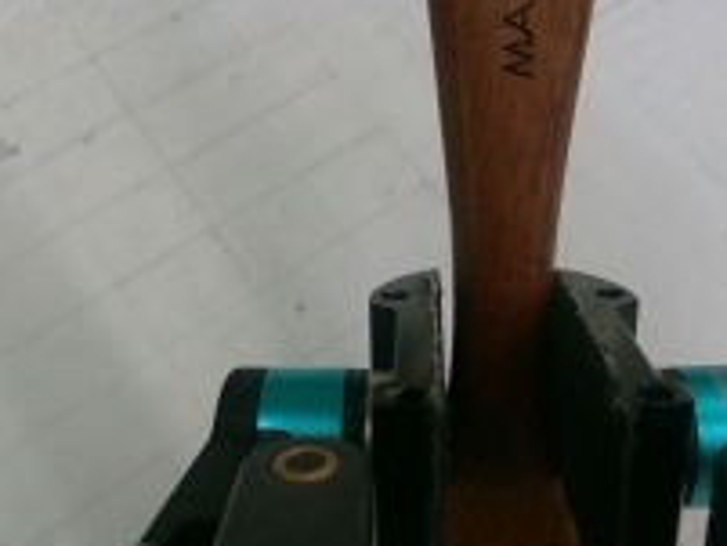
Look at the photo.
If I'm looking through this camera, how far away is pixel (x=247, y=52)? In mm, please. 202 millimetres or so.
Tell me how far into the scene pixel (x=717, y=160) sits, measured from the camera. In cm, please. Pixel (x=717, y=160) sits about 18.6 centimetres away.
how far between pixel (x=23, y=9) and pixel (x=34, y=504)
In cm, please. Roughly 12.7 centimetres in a straight line.
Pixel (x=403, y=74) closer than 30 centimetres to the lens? yes
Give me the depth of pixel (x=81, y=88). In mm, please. Depth: 199 millimetres.
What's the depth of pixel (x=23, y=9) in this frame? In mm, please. Looks like 209 millimetres.
